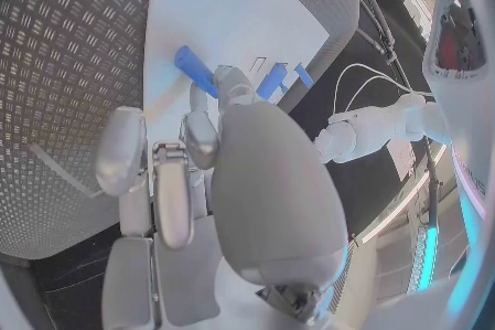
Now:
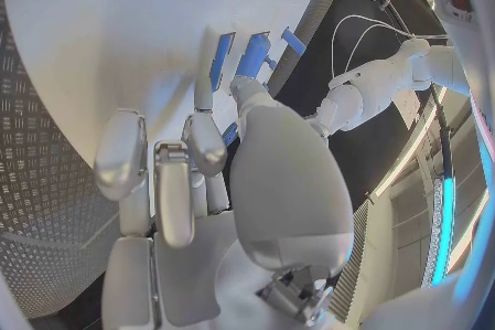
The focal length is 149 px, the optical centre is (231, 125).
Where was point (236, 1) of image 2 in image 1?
[271, 37]
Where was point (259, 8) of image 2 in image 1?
[284, 44]
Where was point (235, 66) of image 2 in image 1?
[257, 84]
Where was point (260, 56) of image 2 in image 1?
[277, 81]
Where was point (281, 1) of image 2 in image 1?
[300, 42]
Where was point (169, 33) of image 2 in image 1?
[230, 45]
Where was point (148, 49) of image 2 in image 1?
[216, 50]
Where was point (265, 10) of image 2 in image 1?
[287, 46]
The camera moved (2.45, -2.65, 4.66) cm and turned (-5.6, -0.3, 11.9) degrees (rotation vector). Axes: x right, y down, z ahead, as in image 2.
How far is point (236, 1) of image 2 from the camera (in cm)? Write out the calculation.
Match in image 1: (271, 37)
Lens distortion: too large to triangulate
Estimated depth ≈ 10.8 cm
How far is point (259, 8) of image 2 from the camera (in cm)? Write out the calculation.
Match in image 1: (284, 44)
Lens distortion: too large to triangulate
Estimated depth ≈ 13.8 cm
